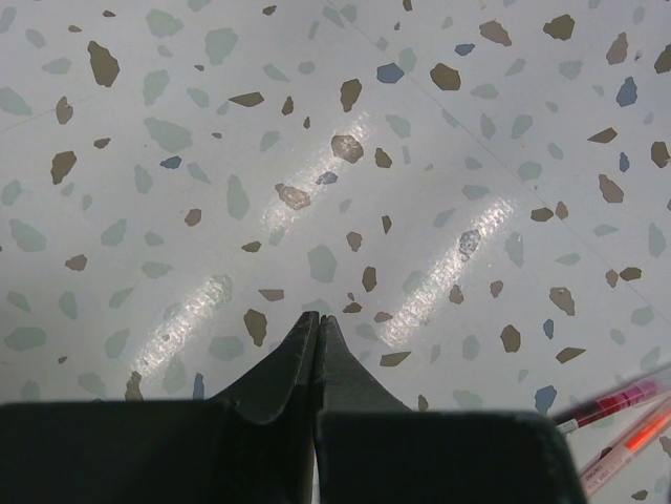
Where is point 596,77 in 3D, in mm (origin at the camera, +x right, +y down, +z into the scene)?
(153, -107, 243)

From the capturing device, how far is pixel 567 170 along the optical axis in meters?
0.241

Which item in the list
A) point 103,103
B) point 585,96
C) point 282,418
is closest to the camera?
point 282,418

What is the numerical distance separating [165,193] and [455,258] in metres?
0.166

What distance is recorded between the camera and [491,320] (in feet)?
0.779

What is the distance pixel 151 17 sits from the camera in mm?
220

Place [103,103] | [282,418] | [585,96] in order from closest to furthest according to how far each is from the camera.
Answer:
[282,418] < [103,103] < [585,96]

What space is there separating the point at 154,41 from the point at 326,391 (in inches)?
8.81

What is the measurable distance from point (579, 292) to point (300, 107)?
196mm

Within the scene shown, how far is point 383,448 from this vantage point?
0.031m

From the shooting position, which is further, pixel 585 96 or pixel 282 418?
pixel 585 96

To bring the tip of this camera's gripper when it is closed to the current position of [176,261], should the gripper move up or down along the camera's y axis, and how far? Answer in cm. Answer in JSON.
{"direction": "up", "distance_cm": 2.1}

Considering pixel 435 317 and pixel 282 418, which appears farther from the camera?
pixel 435 317

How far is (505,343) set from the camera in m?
0.238

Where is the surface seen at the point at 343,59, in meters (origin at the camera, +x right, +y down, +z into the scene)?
(0.001, -0.111, 0.230)

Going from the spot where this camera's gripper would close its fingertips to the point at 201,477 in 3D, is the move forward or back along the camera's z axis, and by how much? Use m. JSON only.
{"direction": "back", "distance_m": 0.115}

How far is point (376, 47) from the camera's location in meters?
0.231

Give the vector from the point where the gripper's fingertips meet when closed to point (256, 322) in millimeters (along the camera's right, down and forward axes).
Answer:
(-39, 13, 77)

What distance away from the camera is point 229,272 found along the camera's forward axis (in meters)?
0.224

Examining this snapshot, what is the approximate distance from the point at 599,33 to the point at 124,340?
1.074 ft

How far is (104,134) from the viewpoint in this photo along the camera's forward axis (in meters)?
0.218

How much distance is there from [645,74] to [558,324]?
6.36 inches

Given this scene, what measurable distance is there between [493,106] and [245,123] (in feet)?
0.468

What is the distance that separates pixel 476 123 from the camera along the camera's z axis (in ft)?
0.776

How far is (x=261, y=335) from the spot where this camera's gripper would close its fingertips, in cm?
8.8

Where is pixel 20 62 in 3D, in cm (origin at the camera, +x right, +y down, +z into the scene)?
(-17.0, -10.2, 21.4)
